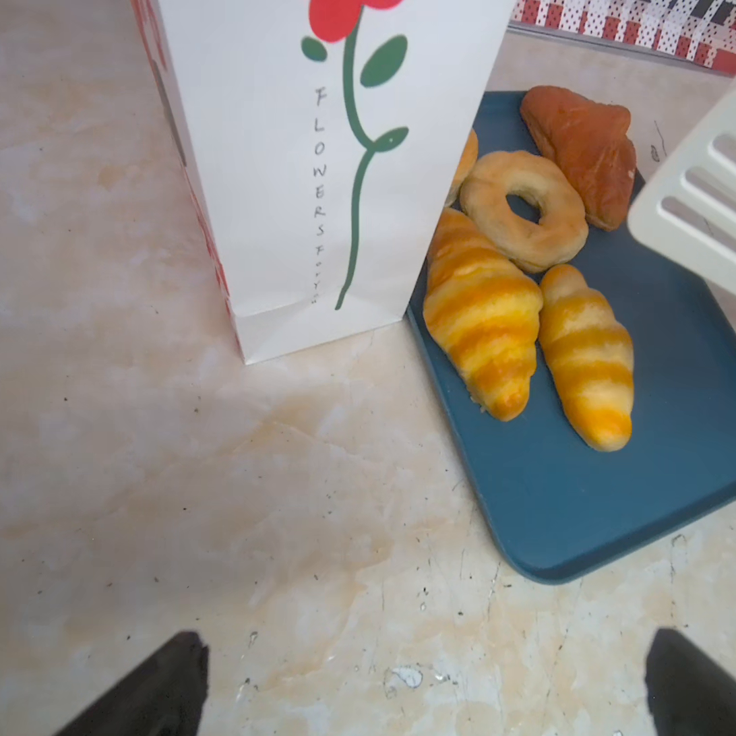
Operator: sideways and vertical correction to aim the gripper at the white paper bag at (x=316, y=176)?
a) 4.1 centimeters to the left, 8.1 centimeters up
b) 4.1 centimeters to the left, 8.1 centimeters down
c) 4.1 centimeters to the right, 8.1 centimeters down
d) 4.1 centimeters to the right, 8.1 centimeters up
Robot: a
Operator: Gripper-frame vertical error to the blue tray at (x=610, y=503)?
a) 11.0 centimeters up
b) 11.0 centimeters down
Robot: b
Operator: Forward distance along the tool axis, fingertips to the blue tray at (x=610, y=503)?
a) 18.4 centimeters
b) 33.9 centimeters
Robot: a
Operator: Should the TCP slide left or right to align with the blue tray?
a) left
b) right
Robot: b
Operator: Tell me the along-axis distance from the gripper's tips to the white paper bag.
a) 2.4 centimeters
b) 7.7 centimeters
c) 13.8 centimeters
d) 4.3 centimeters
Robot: c
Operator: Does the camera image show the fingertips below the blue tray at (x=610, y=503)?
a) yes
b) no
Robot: a
